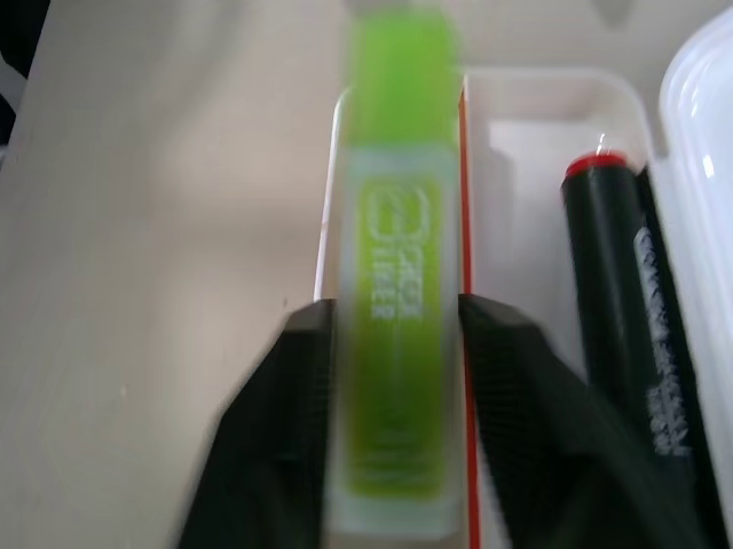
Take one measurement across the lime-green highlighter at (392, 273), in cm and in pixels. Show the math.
Actual size ≈ 2.5 cm
Edge pixels: (340, 273), (457, 273)
Apparent size = 457 − 340 = 117 px
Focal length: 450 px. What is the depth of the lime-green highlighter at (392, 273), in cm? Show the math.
Distance = focal length × actual size / apparent size = 450 × 2.5 / 117 = 9.6 cm
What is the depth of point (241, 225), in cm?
14.8
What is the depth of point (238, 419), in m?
0.066
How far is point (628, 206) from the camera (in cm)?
12.2
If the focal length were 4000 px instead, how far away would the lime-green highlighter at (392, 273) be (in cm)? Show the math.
Distance = focal length × actual size / apparent size = 4000 × 2.5 / 117 = 85.5 cm
